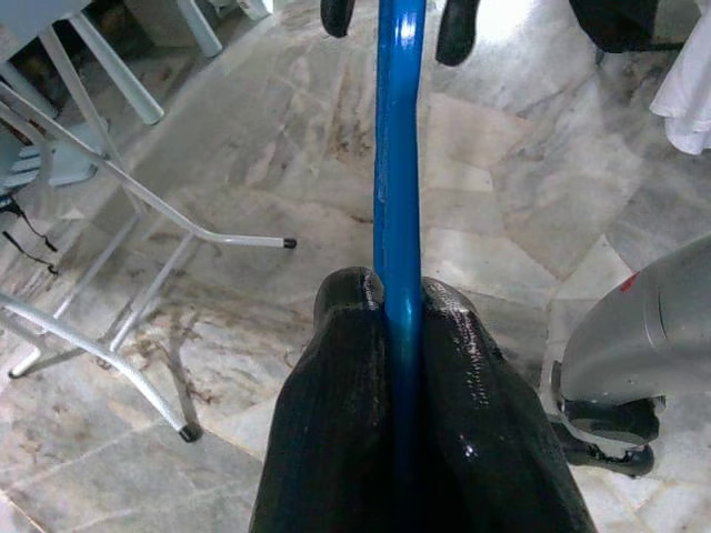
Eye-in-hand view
**Question:** How far is the spot at column 257, row 419 from where the picture was taken? Use millimetres. Just the number.
**Answer:** 889

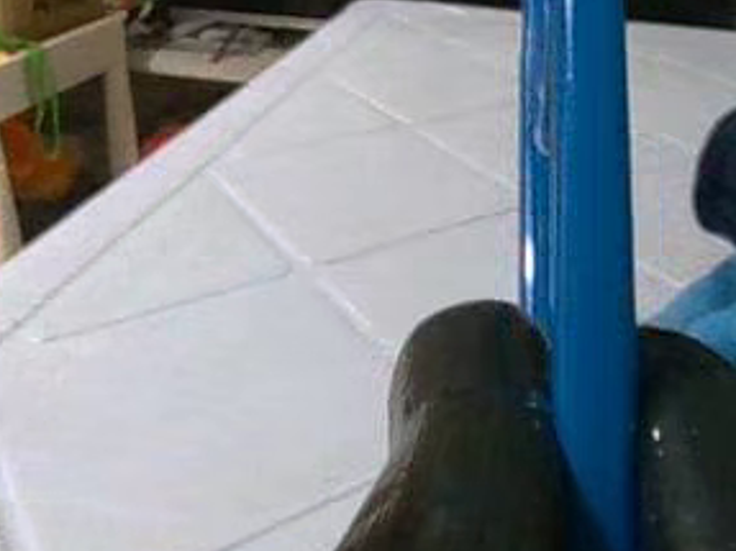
**Question:** How far is the spot at column 237, row 495 from where the picture was taken? Use millimetres. Just the number.
**Answer:** 261

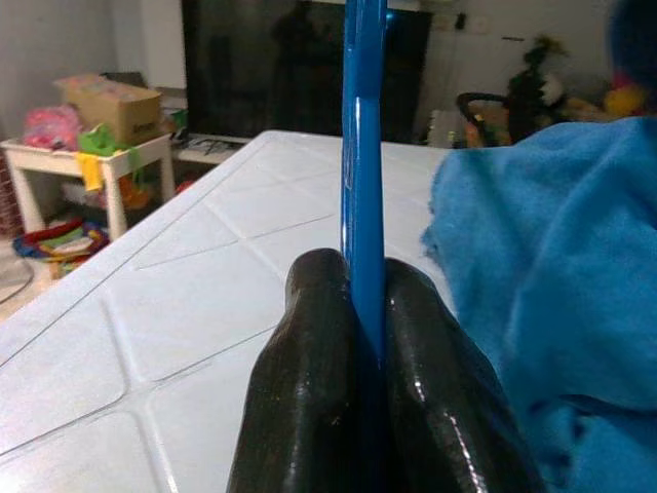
**Question:** How far is the spot at column 183, row 362 from where the picture was taken? Use millimetres. Just the number.
**Answer:** 226

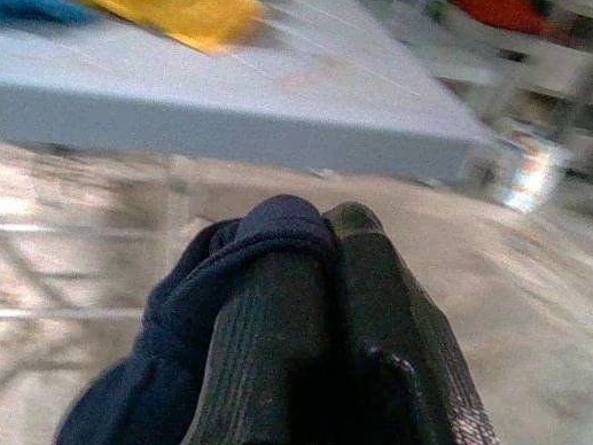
**Question:** How far is the spot at column 380, row 116 from where the picture was taken? Use millimetres. Just the number.
**Answer:** 340

